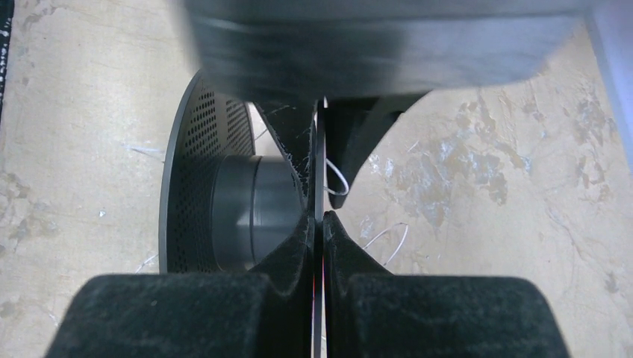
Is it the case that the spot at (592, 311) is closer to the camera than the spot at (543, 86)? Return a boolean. True
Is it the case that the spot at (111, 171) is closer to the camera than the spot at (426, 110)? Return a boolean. True
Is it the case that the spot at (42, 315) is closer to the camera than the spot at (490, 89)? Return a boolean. True
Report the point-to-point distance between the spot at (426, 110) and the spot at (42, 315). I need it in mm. 434 mm
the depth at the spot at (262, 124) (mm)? 351 mm
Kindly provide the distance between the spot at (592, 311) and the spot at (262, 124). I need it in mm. 413 mm
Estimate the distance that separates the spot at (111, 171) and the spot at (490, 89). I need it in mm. 436 mm
